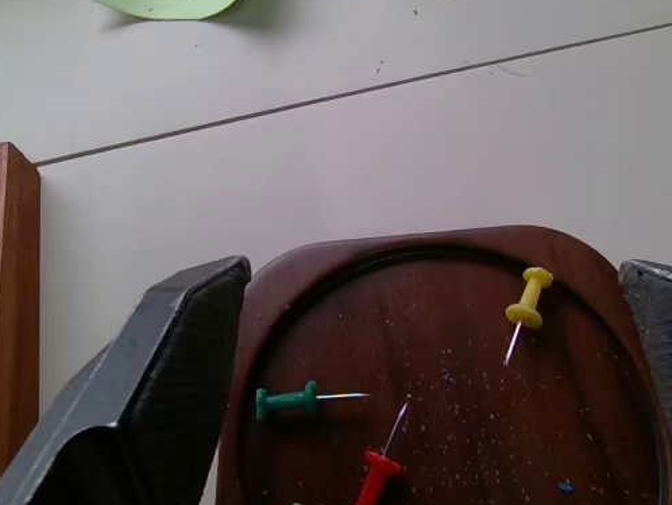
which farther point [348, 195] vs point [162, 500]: Point [348, 195]
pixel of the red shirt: Not found
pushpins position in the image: [374, 488]
